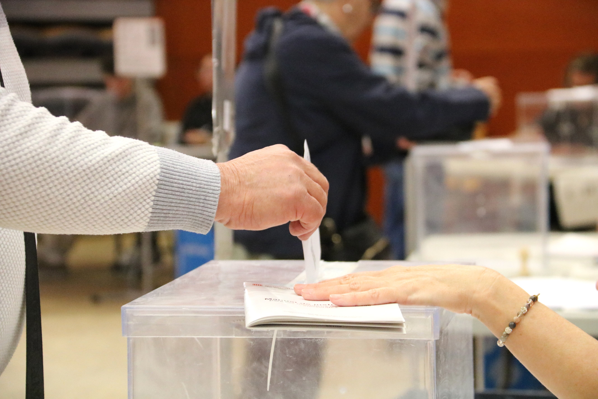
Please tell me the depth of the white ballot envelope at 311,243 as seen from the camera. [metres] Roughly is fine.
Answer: 1.22
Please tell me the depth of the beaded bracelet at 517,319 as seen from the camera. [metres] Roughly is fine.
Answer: 1.13
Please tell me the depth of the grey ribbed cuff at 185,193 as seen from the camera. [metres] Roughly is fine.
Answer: 1.05
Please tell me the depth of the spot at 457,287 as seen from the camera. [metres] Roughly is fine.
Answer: 1.12
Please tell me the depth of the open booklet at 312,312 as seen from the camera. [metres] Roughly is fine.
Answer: 1.02
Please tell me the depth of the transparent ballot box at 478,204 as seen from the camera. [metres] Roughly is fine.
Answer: 2.52
